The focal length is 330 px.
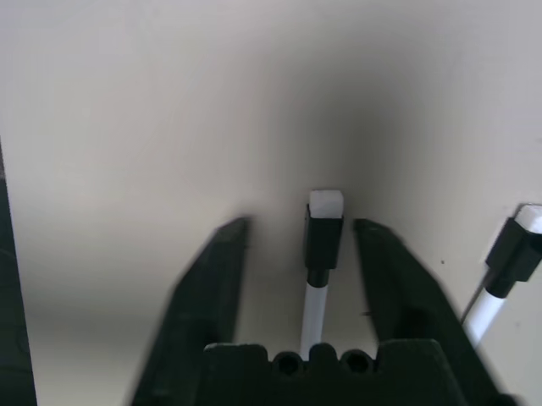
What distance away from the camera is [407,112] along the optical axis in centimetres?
11.0

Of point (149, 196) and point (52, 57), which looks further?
point (149, 196)

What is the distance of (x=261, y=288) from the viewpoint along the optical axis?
0.150m

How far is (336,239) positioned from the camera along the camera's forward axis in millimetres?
128

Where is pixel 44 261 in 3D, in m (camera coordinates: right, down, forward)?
(-0.098, 0.027, 0.146)

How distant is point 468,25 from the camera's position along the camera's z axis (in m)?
0.097

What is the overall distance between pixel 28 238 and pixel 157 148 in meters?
0.075

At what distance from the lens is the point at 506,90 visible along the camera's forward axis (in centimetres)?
10.6

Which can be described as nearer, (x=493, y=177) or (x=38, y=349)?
(x=493, y=177)

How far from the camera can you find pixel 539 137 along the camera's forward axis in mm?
113

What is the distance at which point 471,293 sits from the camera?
15.0cm

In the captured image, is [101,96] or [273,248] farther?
[273,248]

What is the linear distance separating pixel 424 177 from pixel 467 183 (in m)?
0.017

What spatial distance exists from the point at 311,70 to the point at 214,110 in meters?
0.034

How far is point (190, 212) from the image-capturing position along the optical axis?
0.131 m

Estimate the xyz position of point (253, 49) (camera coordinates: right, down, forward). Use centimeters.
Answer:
(-0.4, -4.7, 10.2)

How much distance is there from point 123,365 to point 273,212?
0.422 feet

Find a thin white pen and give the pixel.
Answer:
(322, 254)
